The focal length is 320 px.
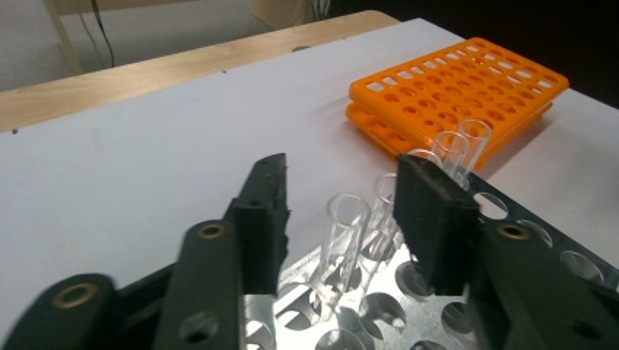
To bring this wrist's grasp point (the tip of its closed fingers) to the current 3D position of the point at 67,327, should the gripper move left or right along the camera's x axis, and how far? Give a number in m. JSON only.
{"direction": "left", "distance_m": 0.047}

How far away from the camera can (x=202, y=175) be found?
25.7 cm

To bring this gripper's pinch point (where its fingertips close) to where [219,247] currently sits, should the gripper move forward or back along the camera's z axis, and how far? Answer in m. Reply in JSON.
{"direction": "back", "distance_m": 0.046}

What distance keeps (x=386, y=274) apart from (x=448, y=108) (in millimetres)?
201

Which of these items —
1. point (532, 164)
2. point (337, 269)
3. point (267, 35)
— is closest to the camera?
point (337, 269)

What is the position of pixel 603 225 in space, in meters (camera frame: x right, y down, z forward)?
(0.255, 0.043, 0.272)

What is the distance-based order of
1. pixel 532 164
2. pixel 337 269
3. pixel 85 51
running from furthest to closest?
pixel 85 51
pixel 532 164
pixel 337 269

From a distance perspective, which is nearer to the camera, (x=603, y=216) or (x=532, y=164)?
(x=603, y=216)

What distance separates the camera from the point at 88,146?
0.867 ft

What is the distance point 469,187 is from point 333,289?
4.08 inches

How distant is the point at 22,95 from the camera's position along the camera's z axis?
32.4 centimetres

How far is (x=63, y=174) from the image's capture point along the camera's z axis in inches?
9.48

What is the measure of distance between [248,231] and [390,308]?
0.257 ft

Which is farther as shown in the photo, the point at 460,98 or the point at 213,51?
the point at 213,51

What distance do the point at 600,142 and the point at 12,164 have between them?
57.5cm

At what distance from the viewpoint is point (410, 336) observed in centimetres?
11.9

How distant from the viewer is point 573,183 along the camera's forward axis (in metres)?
0.305

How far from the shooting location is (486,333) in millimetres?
68

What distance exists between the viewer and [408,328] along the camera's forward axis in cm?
12.1

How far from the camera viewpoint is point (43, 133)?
0.269 meters

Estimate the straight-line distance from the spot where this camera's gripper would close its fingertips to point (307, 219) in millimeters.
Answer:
130

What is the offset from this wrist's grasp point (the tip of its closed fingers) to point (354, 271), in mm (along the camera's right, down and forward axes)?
(9, 34, 21)

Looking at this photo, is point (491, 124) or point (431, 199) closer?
point (431, 199)

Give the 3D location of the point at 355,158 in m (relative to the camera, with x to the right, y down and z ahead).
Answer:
(0.043, -0.016, 0.294)

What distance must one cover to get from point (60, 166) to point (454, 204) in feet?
0.937

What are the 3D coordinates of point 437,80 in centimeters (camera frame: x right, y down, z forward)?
(12.9, -9.6, 32.0)

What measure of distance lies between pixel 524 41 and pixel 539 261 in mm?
1161
